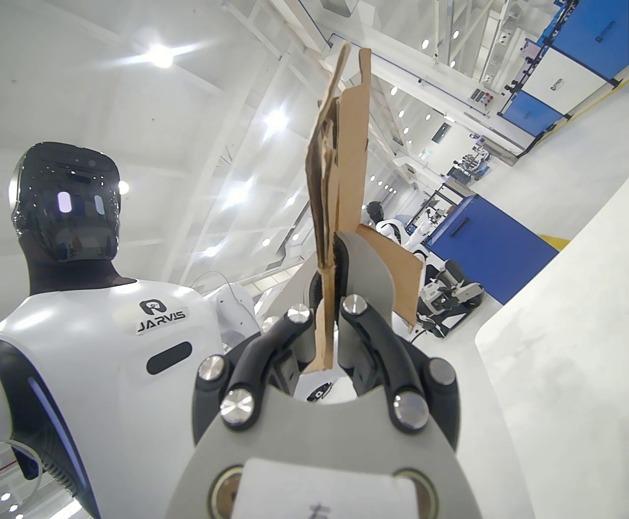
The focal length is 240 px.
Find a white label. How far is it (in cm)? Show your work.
Location: (278, 491)
Edges: (238, 488), (414, 488)
Apparent size = 414 - 238 = 176 px
Real size ≈ 3.5 cm
Distance from the camera = focal length * real size / apparent size = 240 * 3.5 / 176 = 4.8 cm
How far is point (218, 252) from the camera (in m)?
5.206
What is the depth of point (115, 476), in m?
0.242
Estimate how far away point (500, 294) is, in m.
1.355
